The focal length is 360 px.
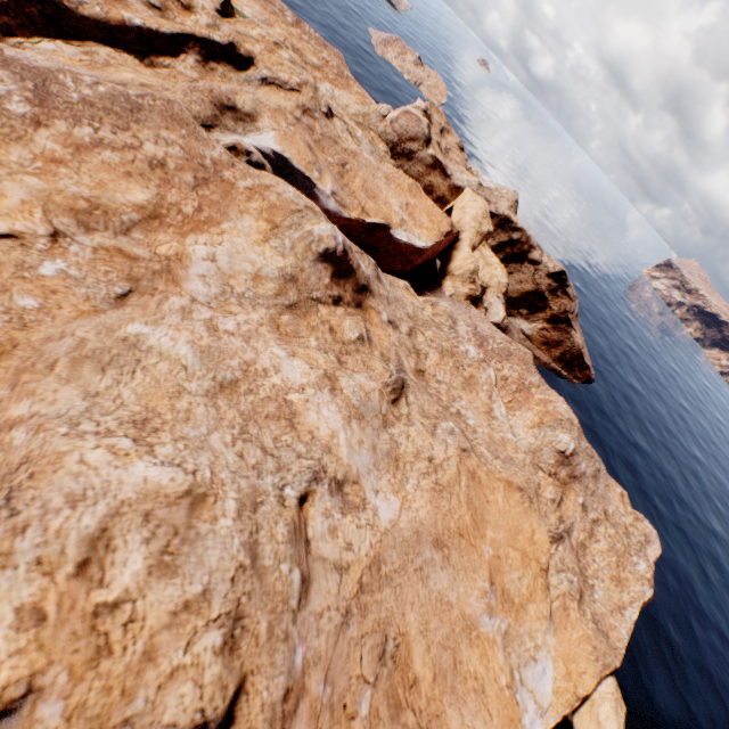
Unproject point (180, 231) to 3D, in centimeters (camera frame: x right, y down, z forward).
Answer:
(-883, -637, 1750)

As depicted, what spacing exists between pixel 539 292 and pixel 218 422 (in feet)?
183

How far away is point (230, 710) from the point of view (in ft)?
28.8

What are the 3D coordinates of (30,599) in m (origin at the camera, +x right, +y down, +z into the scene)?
(-6.94, 4.88, 7.57)

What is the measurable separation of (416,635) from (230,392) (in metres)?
11.5

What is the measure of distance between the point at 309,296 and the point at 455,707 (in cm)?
1867

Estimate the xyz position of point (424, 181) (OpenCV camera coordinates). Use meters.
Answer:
(8.38, -25.63, 51.09)

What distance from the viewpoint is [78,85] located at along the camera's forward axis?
653 inches

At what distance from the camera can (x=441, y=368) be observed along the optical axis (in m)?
25.1

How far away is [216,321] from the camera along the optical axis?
16.3 metres

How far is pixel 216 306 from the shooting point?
55.6 ft

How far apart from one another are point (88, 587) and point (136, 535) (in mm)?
1264

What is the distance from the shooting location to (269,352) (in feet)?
54.7

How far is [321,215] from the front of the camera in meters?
24.4

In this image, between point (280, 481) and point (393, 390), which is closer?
point (280, 481)

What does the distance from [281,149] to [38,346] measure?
63.8 feet

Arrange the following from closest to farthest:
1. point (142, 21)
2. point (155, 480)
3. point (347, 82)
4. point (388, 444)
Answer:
point (155, 480) < point (388, 444) < point (142, 21) < point (347, 82)

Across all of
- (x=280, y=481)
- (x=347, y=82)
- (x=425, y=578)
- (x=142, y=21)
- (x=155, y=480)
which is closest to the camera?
(x=155, y=480)

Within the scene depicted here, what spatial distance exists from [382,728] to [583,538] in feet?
88.0

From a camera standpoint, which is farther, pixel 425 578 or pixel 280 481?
pixel 425 578

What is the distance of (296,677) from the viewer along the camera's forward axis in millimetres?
10133

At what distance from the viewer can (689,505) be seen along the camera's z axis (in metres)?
62.6
